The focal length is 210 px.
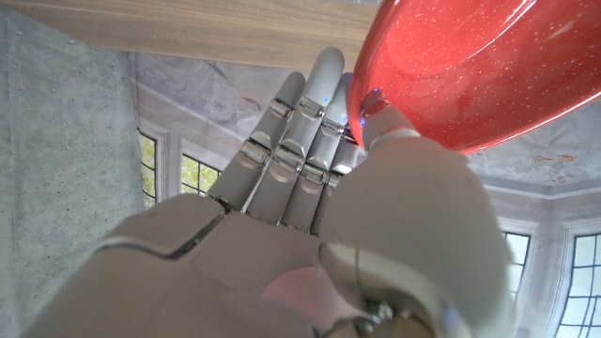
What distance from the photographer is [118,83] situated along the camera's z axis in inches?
23.69

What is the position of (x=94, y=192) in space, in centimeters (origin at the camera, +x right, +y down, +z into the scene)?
(-58.3, 4.2, 57.9)

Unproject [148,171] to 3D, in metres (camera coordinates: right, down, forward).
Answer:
(-0.438, -0.013, 0.587)

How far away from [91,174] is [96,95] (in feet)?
0.639

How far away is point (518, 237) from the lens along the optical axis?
0.505 meters

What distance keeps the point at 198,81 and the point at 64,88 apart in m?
0.294

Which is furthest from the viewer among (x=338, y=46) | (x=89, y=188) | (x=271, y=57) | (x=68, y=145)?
(x=89, y=188)

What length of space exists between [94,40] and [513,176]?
1033 millimetres

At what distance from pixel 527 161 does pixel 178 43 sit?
835 millimetres

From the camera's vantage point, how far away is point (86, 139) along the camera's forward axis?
0.544 m

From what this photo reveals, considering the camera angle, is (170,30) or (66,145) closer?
(170,30)

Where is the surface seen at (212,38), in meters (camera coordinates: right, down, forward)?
(-0.177, -0.247, 0.403)

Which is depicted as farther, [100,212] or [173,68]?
[100,212]

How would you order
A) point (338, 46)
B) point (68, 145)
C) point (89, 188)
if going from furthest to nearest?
point (89, 188) → point (68, 145) → point (338, 46)

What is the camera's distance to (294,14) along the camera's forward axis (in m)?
0.306

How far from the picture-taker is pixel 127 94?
62.6 cm

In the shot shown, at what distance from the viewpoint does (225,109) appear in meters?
0.530

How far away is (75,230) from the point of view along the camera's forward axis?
54.9 centimetres

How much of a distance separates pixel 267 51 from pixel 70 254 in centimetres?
69.6

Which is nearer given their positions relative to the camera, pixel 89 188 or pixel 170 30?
pixel 170 30

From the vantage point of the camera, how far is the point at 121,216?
0.669 metres

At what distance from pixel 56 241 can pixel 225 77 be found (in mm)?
558

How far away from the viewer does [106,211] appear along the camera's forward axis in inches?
24.41
